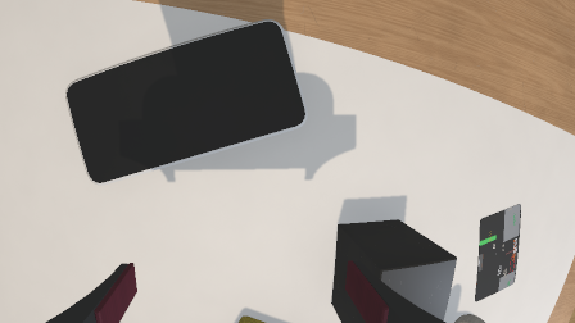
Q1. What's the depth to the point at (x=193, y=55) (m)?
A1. 0.203 m.

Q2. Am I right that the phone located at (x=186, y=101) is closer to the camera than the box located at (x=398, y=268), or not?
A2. No.

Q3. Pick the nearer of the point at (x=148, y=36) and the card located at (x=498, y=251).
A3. The point at (x=148, y=36).

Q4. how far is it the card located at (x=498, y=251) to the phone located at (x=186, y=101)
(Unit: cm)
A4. 29.6 cm.

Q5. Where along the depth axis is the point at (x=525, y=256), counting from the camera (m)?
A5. 0.282 m.

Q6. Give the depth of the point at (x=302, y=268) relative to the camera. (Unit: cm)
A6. 24.2 cm.

